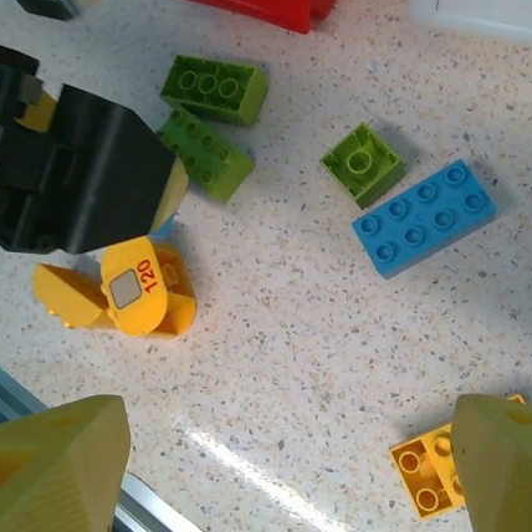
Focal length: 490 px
Question: If the gripper moved right, as seen from its wrist camera, would that carry it toward the small green brick at pixel [362, 163]?
Answer: Yes

Question: When a scanner sweeps this picture from top to bottom, does it reach the orange-yellow brick at pixel [429, 476] earlier than the small green brick at pixel [362, 163]?
Answer: No

Question: If the camera had to face away from the orange-yellow brick at pixel [429, 476], which way would it rotate, right or left?
Answer: Left

